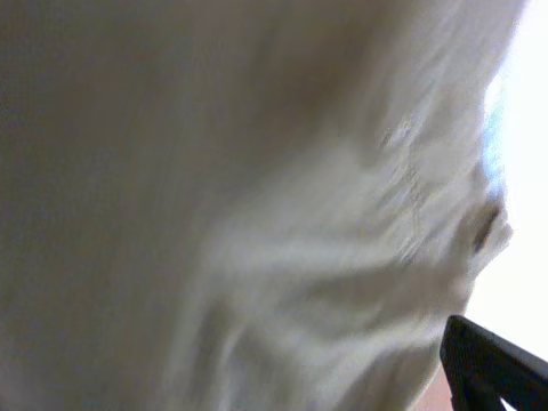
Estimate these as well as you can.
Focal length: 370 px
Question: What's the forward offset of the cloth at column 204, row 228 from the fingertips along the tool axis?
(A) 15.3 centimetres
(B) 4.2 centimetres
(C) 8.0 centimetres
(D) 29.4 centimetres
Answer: (B) 4.2 centimetres

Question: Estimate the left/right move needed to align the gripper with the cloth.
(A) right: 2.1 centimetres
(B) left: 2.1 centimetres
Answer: (B) left: 2.1 centimetres

